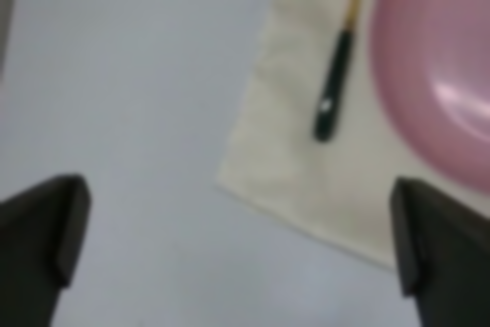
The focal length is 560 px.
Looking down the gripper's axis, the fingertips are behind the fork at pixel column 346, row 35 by 0.226 metres.
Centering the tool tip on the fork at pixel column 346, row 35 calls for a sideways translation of 0.066 metres to the right.
